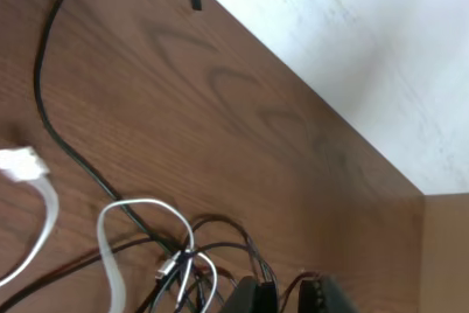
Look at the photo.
### remaining end effector advance to the small white plug at column 20, row 162, in meters? Digits only.
0.206

### How far sideways must you move the gripper to be aligned with the small white plug at column 20, row 162, in meters?
0.221 to the left

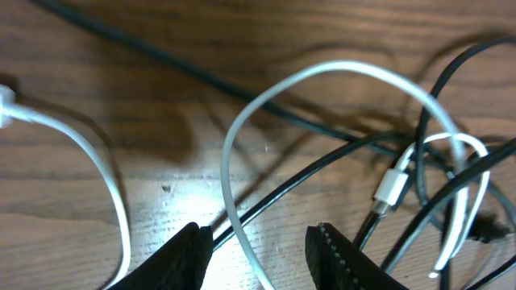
### remaining end effector advance to the small white plug at column 6, row 92, in meters? Digits only.
0.020

### How far sideways must you move the gripper to be aligned with the small white plug at column 6, row 92, in meters?
0.090 to the left

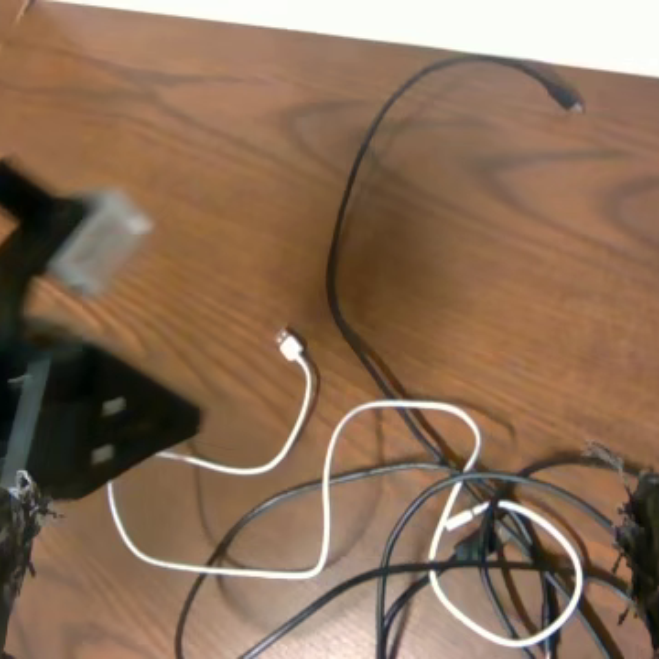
### remaining end effector advance to the small white plug at column 290, row 345, in meters? Digits only.
0.340

### How far sideways must you move the gripper to be aligned with the small white plug at column 290, row 345, in meters?
0.019 to the left

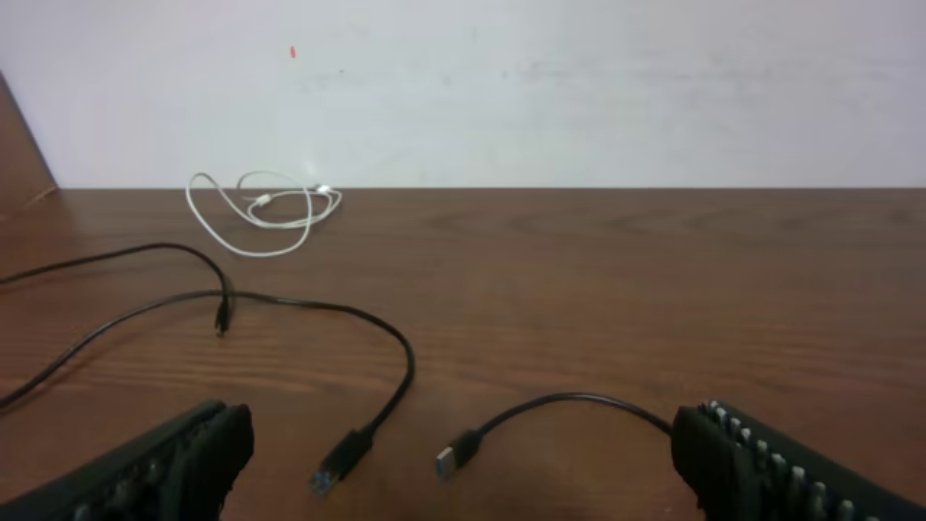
### remaining end effector advance to the smaller plug at column 460, row 449, in meters? Digits only.
0.125

